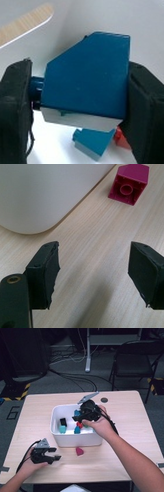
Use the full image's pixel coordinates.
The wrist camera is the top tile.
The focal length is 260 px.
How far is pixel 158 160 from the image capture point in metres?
0.079

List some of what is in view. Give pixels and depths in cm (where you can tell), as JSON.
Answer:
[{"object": "smaller teal block", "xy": [93, 141], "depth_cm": 25.8}, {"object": "slot handle", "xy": [19, 28]}]

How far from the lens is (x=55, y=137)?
11.40 inches

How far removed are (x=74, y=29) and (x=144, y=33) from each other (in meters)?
0.089

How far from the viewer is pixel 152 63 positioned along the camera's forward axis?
0.834 ft

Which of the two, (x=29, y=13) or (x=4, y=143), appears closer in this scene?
(x=4, y=143)

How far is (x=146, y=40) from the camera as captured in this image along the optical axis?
0.241 m

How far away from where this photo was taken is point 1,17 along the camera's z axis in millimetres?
214

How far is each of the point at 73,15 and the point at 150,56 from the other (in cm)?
9.2

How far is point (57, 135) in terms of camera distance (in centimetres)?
29.1

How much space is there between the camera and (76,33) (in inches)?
11.83

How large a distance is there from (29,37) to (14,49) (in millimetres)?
21

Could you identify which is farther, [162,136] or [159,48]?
[159,48]

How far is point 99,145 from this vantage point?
25.6 centimetres

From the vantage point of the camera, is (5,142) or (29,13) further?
(29,13)

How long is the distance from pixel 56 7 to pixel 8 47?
0.063 metres

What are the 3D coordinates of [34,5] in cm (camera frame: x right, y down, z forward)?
(-4.4, -7.2, 23.0)

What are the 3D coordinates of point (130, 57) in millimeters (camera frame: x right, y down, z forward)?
(50, -26, 276)
